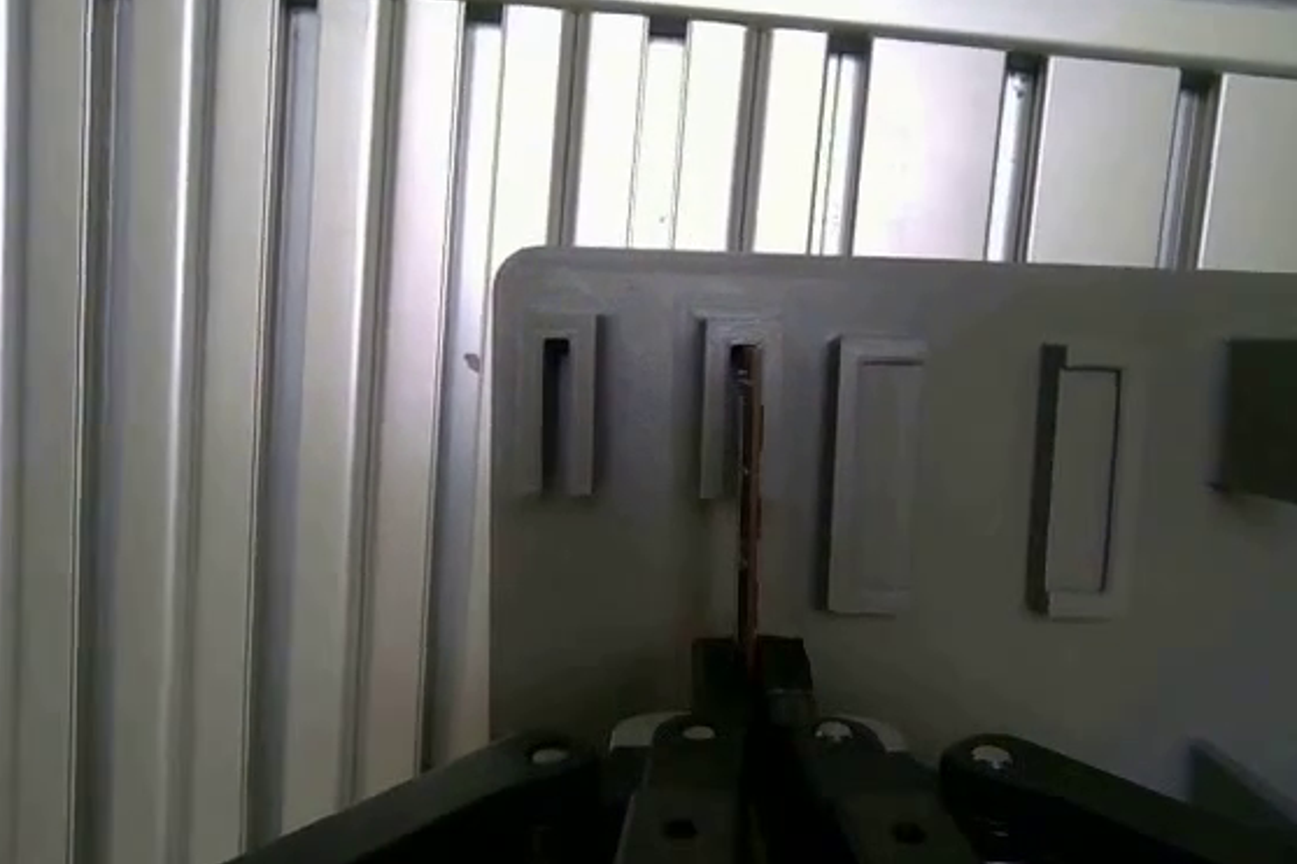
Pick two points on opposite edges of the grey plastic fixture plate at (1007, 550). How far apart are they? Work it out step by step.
True span: about 10.8 cm
Edge pixels: (939, 748), (958, 264)
Span in the image = sqrt((958 - 939)^2 + (748 - 264)^2) = 484 px
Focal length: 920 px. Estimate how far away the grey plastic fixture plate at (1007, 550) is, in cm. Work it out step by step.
Depth = focal length * true span / span in the image = 920 * 10.8 / 484 = 20.5 cm
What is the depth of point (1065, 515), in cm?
19.7
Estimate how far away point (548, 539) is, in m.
0.200
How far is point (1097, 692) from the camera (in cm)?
20.7
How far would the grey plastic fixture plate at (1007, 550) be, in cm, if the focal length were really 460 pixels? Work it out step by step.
Depth = focal length * true span / span in the image = 460 * 10.8 / 484 = 10.3 cm
